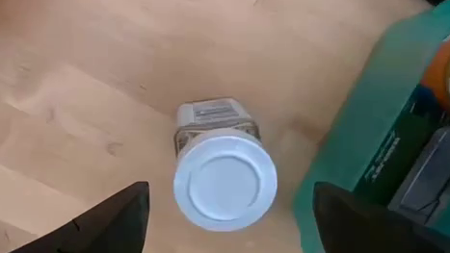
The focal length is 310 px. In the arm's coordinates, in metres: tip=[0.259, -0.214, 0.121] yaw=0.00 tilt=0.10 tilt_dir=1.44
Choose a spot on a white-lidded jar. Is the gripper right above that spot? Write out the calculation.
White-lidded jar: pixel (225, 178)
Spot straight below the gripper: (227, 172)
Error right in the image ~ 0.000 m
Error up in the image ~ -0.003 m
Image right, in the arm's axes = (cos(yaw), sin(yaw)) = (cos(0.00), sin(0.00)) = (1.000, 0.000)
Image up, in the arm's axes = (-sin(yaw), cos(yaw)) = (0.000, 1.000)
Move = error right * image right + error up * image up = 0.000 * (1.000, 0.000) + (-0.003) * (0.000, 1.000) = (0.000, -0.003) m
Target = tip + move = (0.259, -0.214) + (0.000, -0.003) = (0.259, -0.217) m
Distance to move = sqrt(0.000**2 + (-0.003)**2) = 0.003 m
Lined up (within 0.02 m)? 0.003 < 0.02, so yes
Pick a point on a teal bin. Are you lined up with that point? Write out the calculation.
Teal bin: pixel (393, 147)
Spot straight below the gripper: (227, 172)
Error right in the image ~ 0.098 m
Error up in the image ~ -0.004 m
Image right, in the arm's axes = (cos(yaw), sin(yaw)) = (cos(0.00), sin(0.00)) = (1.000, 0.000)
Image up, in the arm's axes = (-sin(yaw), cos(yaw)) = (0.000, 1.000)
Move = error right * image right + error up * image up = 0.098 * (1.000, 0.000) + (-0.004) * (0.000, 1.000) = (0.098, -0.004) m
Target = tip + move = (0.259, -0.214) + (0.098, -0.004) = (0.357, -0.218) m
Distance to move = sqrt(0.098**2 + (-0.004)**2) = 0.098 m
Lined up (within 0.02 m)? 0.098 >= 0.02, so no
